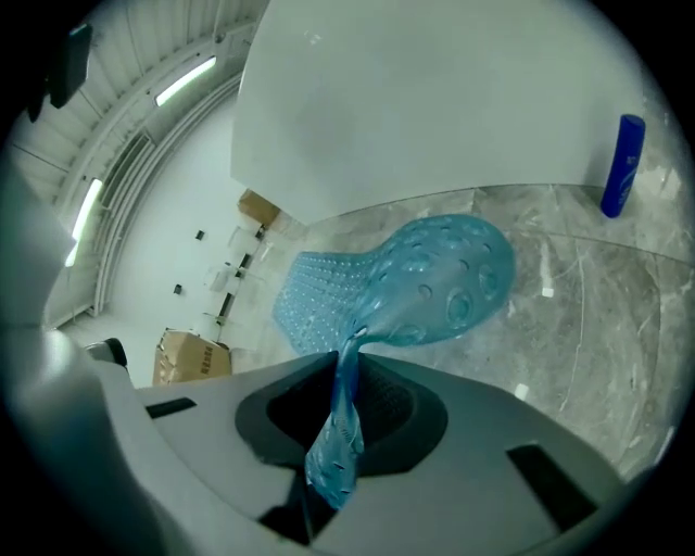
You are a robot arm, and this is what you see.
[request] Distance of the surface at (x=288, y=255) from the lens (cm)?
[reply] roughly 103.4 cm
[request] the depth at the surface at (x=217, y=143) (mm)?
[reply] roughly 2224 mm
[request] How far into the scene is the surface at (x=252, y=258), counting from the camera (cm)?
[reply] roughly 291.3 cm
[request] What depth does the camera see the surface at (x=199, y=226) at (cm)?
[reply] roughly 245.0 cm
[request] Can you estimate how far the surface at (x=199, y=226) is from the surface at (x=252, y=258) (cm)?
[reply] roughly 126.7 cm
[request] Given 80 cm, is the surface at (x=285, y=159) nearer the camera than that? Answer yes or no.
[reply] yes
